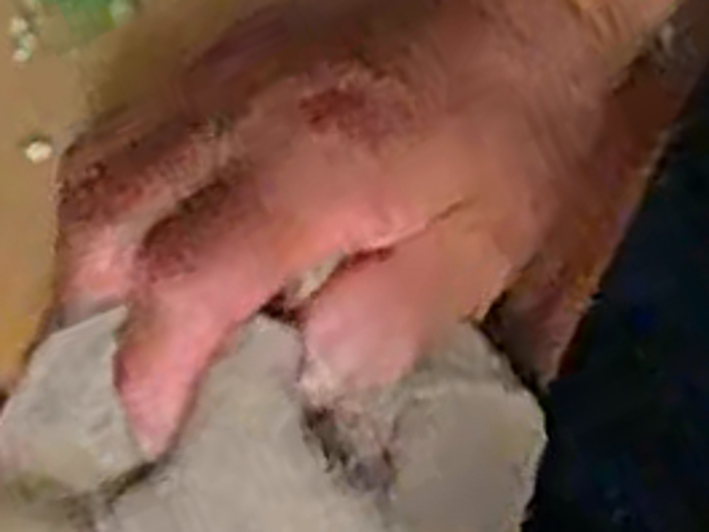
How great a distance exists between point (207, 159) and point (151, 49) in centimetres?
8.1

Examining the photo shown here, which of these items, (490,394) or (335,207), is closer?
(335,207)

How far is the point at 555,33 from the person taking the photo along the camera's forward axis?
39.2 cm

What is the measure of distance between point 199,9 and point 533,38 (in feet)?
0.33

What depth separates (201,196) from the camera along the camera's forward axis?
36.9 cm

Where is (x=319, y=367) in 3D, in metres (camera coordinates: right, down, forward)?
(-0.008, 0.022, 0.373)

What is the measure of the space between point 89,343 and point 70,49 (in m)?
0.10

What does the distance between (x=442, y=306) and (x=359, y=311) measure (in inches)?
0.74

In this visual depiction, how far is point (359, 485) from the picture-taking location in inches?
14.57

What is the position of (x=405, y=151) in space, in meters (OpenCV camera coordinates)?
(0.011, -0.025, 0.371)

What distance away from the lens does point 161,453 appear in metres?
0.37

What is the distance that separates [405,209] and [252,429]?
5.8cm

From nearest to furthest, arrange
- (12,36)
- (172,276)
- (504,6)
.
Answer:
(172,276) < (504,6) < (12,36)

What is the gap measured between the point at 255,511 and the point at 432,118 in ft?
0.30

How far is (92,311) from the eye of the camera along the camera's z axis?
0.37 meters

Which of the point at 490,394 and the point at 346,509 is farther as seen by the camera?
the point at 490,394

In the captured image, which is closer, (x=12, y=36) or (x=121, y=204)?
(x=121, y=204)

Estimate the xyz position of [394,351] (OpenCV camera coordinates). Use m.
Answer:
(0.009, 0.019, 0.377)

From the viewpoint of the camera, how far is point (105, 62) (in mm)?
437

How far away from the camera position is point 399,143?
37.1 centimetres

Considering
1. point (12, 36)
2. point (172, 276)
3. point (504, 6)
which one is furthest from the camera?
point (12, 36)

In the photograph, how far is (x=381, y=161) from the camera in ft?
1.21

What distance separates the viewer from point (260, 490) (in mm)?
357
